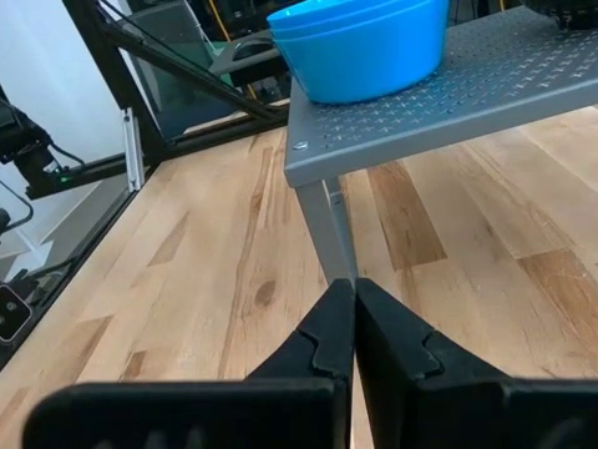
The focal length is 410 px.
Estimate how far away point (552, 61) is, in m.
0.226
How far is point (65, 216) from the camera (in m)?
2.369
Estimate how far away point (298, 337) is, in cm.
7.1
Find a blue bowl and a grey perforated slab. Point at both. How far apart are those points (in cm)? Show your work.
Blue bowl: at (355, 62), depth ≈ 23.4 cm
Grey perforated slab: at (525, 70), depth ≈ 22.7 cm
Gap across the image ≈ 9.6 cm
Depth gap = 23.4 - 22.7 = 0.7 cm
Straight-line distance = √(gap across the image² + depth gap²) = √(9.6² + 0.7²) = 9.6 cm
